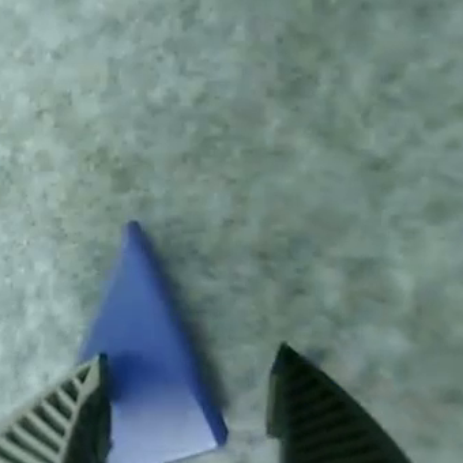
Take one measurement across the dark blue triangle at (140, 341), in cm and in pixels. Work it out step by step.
Real size ≈ 4.3 cm
Edge pixels: (120, 254), (168, 462)
Apparent size = sqrt((168 - 120)^2 + (462 - 254)^2) = 213 px
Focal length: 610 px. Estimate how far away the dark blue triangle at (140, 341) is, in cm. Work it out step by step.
Distance = focal length * real size / apparent size = 610 * 4.3 / 213 = 12.3 cm
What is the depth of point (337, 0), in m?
0.111
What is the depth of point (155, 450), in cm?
12.4
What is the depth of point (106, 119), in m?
0.121
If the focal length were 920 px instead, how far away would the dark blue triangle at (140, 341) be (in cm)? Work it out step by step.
Distance = focal length * real size / apparent size = 920 * 4.3 / 213 = 18.6 cm
